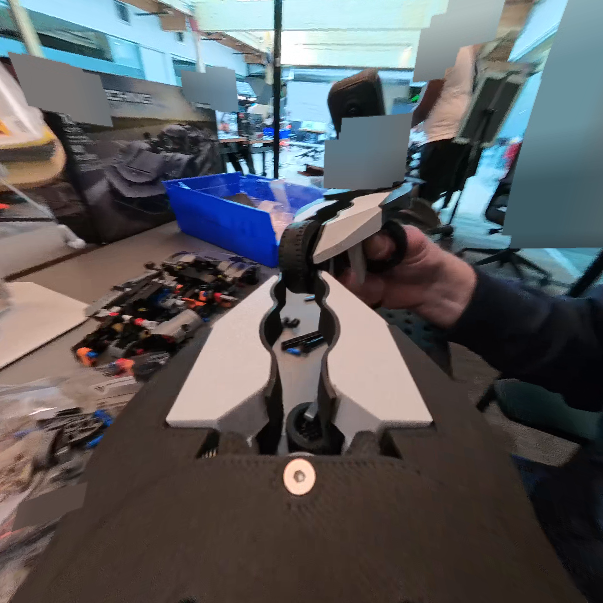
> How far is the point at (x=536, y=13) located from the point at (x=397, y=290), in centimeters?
I get 710.7cm.
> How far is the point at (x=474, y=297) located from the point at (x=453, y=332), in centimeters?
I get 4.6cm.
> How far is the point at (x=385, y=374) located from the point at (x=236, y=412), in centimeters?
I get 4.3cm.
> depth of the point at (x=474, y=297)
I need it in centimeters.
25.7cm from the camera.
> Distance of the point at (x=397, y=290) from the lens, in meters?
About 0.254m from the camera.
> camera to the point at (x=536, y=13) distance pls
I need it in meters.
4.105m, roughly.
